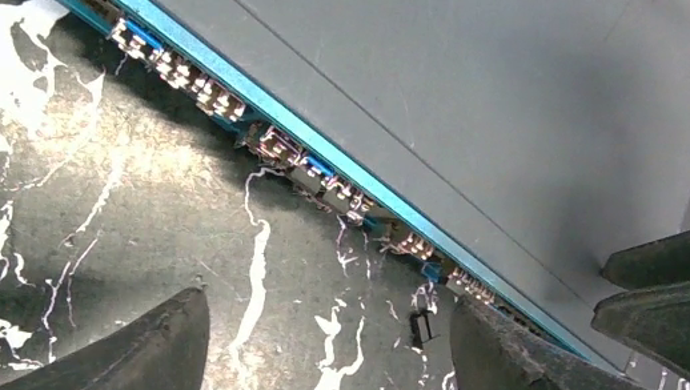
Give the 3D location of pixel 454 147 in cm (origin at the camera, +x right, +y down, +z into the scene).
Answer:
(4.0, -1.7, 21.4)

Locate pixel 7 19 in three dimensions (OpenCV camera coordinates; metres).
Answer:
(-0.099, -0.051, 0.169)

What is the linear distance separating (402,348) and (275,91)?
143 mm

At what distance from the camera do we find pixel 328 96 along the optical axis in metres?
0.182

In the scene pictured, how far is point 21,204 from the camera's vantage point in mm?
173

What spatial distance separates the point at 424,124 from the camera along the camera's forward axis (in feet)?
0.672

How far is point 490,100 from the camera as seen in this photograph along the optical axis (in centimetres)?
22.3

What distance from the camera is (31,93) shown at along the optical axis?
0.174 metres

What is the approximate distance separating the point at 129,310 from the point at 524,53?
0.177 metres

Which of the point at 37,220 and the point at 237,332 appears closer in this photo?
the point at 37,220

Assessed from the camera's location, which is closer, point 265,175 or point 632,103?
point 265,175

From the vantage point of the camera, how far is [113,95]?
0.187m

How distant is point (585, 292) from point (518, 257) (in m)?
0.051

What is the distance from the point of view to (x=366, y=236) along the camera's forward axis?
9.70 inches

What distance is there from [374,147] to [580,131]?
4.42 inches

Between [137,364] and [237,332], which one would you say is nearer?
[137,364]

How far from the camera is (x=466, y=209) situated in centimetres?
21.8

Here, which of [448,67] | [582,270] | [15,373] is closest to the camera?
[15,373]

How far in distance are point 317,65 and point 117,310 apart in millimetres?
104

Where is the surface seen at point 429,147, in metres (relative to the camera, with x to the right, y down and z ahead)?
(0.030, -0.017, 0.206)

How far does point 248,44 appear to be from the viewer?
0.546ft

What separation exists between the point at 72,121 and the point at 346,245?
0.376ft

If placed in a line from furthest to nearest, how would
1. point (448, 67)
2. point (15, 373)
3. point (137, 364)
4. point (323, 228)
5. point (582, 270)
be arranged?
1. point (582, 270)
2. point (323, 228)
3. point (448, 67)
4. point (15, 373)
5. point (137, 364)
